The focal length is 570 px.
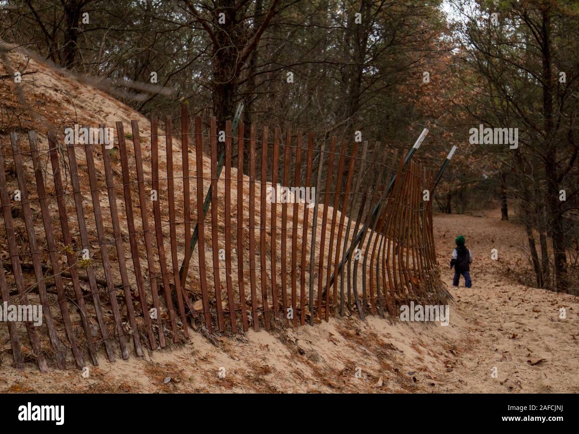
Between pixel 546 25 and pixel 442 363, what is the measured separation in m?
10.2

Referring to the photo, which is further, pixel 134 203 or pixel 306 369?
pixel 134 203

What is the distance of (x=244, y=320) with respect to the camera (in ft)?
17.4

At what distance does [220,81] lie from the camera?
33.6 feet

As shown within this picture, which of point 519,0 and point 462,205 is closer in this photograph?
point 519,0

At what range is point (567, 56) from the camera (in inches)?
522

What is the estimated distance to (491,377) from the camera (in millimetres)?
6199

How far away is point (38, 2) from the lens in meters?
11.0

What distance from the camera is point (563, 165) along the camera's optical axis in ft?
47.5

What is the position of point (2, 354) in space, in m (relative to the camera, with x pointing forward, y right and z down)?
(4.03, -2.01, 0.97)

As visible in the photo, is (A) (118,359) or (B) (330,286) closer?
(A) (118,359)

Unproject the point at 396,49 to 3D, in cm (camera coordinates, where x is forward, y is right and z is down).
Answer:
(1870, 347, -546)

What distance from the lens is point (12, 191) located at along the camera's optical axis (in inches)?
224

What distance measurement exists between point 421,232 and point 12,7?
8.68 metres

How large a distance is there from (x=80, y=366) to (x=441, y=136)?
17.4m

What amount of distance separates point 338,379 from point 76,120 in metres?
4.80

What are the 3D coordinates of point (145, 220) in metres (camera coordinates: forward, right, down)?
(4.67, -1.17, 0.03)

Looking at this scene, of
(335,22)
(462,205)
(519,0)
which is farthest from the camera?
(462,205)

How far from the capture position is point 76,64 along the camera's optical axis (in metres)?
10.4

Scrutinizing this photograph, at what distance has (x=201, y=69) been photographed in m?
14.8

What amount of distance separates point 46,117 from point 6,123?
2.07ft

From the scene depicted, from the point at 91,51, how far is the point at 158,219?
7260 millimetres
